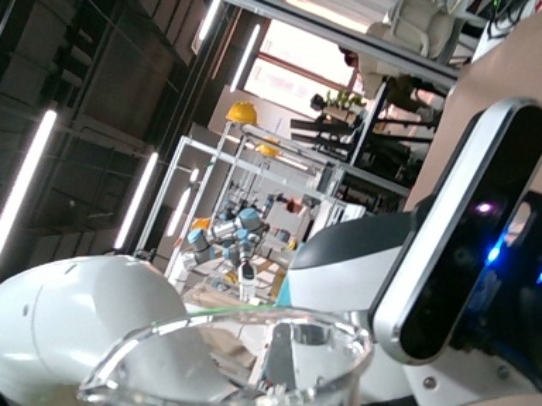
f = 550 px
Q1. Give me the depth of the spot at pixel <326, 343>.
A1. 12.5 centimeters

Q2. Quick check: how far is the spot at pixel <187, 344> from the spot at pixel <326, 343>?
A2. 3.3 centimeters

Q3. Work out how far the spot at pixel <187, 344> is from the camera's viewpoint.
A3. 12.9 centimeters

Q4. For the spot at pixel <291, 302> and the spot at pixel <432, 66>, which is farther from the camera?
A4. the spot at pixel <432, 66>

